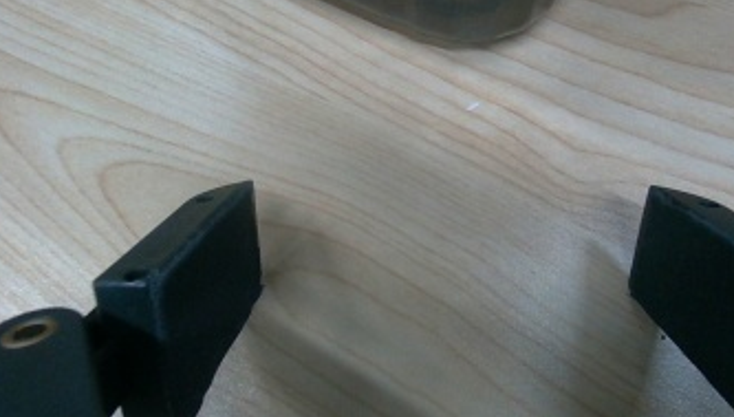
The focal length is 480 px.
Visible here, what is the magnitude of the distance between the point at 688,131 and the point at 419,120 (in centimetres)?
6.7

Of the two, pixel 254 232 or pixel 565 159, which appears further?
pixel 565 159

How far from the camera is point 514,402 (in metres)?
0.090

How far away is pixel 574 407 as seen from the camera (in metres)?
0.089

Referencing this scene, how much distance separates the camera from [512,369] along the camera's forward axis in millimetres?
93

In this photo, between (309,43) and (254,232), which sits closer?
(254,232)

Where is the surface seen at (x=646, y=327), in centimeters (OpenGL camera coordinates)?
(5.7, -2.4, -9.5)

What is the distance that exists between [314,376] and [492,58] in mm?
91

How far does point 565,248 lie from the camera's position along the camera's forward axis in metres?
0.103

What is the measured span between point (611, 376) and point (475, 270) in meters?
0.033

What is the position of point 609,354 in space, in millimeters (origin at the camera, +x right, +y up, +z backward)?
(48, -29, -93)

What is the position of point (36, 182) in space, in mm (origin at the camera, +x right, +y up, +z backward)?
(-79, 6, -119)

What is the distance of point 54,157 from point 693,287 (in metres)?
0.139

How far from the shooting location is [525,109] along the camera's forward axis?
119 millimetres

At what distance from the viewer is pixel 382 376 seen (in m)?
0.094

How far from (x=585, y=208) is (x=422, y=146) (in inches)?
1.60

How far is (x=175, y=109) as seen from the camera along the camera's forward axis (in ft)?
0.413

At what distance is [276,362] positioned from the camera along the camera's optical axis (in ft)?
0.318

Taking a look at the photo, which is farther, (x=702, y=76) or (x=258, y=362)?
(x=702, y=76)

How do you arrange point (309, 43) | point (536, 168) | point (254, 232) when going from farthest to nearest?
point (309, 43) > point (536, 168) > point (254, 232)

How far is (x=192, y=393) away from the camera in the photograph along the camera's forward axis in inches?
2.73

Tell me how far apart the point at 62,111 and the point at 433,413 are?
0.384ft

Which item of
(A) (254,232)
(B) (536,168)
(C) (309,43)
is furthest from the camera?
(C) (309,43)
